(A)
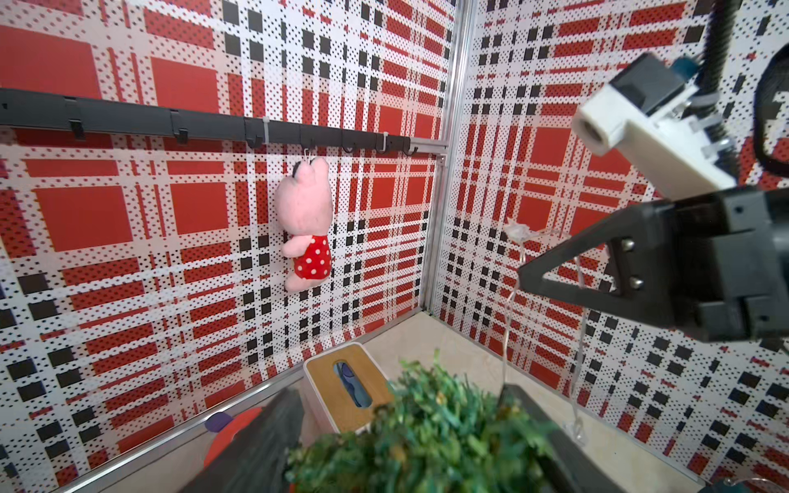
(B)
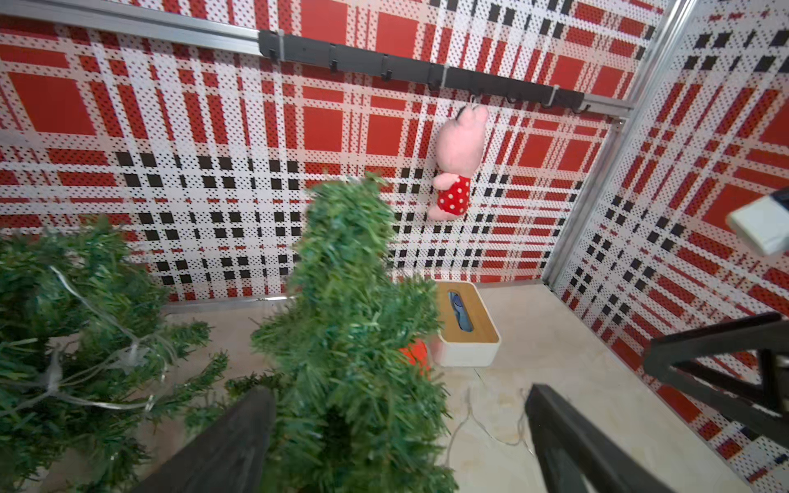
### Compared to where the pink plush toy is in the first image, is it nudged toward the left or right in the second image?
right

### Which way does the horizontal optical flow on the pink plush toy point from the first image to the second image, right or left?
right

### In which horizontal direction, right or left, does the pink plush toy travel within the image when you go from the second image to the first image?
left

